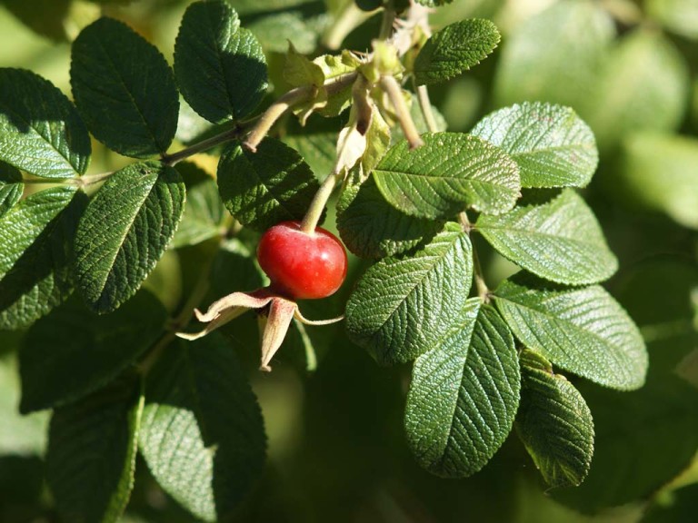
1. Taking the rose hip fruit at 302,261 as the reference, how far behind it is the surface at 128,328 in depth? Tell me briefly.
Close to 8.1 centimetres.
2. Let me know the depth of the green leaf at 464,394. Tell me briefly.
About 31.9 centimetres.
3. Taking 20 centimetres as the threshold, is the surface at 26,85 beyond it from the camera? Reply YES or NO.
YES
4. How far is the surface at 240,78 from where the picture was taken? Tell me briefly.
Looks like 33.0 centimetres.
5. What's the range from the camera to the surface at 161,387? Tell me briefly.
Estimated at 37.2 centimetres.
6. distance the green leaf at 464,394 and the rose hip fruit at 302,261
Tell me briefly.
It comes to 5.6 centimetres.
